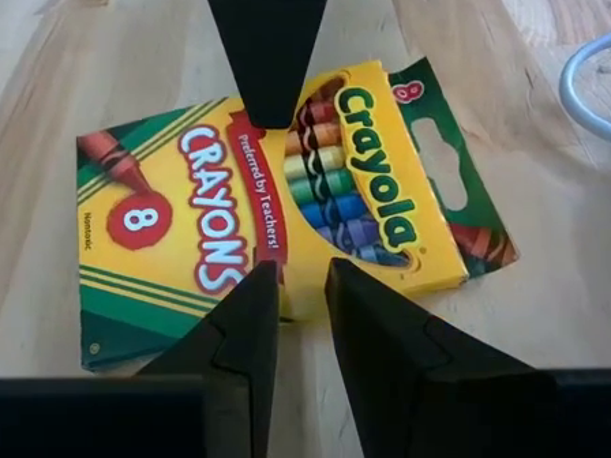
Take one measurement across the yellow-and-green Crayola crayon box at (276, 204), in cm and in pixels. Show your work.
True size: about 9.1 cm
Edge pixels: (80, 250), (422, 171)
Apparent size = sqrt((422 - 80)^2 + (250 - 171)^2) = 351 px
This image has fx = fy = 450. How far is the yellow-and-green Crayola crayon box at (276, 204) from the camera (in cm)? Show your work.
Depth = focal length * true size / apparent size = 450 * 9.1 / 351 = 11.7 cm
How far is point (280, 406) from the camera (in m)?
0.097
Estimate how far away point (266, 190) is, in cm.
11.5
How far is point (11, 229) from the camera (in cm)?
12.8
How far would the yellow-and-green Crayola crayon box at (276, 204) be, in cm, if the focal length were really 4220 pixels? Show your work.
Depth = focal length * true size / apparent size = 4220 * 9.1 / 351 = 109.4 cm
